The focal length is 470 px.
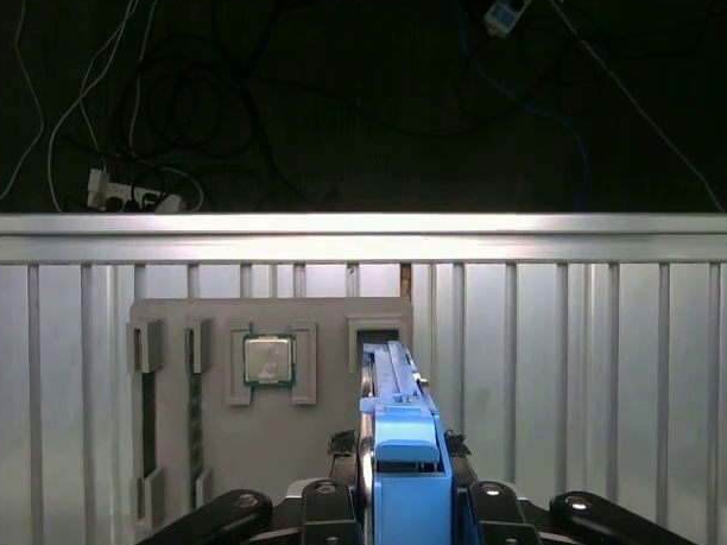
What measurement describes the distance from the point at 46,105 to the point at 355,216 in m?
1.193

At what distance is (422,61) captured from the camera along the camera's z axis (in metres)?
1.166

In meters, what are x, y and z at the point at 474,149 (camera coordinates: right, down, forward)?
(0.279, -0.310, 1.180)

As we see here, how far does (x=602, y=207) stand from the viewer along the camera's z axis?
1195 millimetres

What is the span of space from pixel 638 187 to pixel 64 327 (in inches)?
50.51

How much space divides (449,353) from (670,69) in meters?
1.242

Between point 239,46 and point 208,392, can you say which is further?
point 239,46

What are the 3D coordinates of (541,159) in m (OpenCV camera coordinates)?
(0.450, -0.285, 1.186)

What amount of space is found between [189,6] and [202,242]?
3.521 ft

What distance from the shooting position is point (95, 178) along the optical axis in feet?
3.714

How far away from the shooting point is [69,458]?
34.8 centimetres

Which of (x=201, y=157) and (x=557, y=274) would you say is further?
(x=201, y=157)

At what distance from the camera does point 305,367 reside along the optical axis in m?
0.333

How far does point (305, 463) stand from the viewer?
0.341 metres

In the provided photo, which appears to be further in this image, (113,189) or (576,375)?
(113,189)

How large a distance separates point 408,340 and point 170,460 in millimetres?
194

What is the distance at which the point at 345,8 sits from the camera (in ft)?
3.783

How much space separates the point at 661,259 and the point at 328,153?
0.916m

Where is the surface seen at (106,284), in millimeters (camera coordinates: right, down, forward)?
(-191, 9, 346)

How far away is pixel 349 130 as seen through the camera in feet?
3.830

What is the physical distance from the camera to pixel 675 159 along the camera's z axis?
119.5 cm
